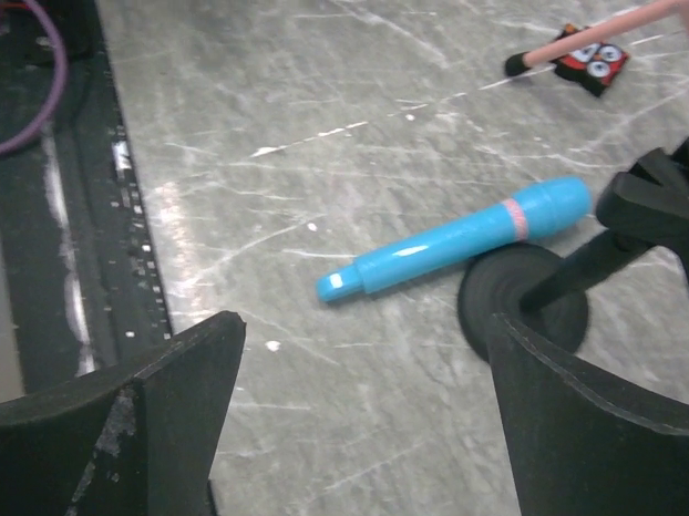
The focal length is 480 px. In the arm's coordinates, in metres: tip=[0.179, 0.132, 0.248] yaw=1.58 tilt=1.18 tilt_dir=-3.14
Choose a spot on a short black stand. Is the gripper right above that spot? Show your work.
Short black stand: pixel (659, 207)
Going straight down, the gripper lands at: (369, 381)
Error right in the image ≈ 0.117 m
Error up in the image ≈ 0.052 m
Image right, in the arm's axes = (cos(yaw), sin(yaw)) = (cos(1.58), sin(1.58)) = (-0.009, 1.000)
Image up, in the arm's axes = (-sin(yaw), cos(yaw)) = (-1.000, -0.009)
Move = error right × image right + error up × image up = 0.117 × (-0.009, 1.000) + 0.052 × (-1.000, -0.009) = (-0.053, 0.117) m
Goal = tip + move = (0.179, 0.132) + (-0.053, 0.117) = (0.126, 0.249) m
Distance to move = √((-0.053)² + 0.117²) = 0.128 m
Lined up (within 0.02 m)? 0.128 ≥ 0.02, so no
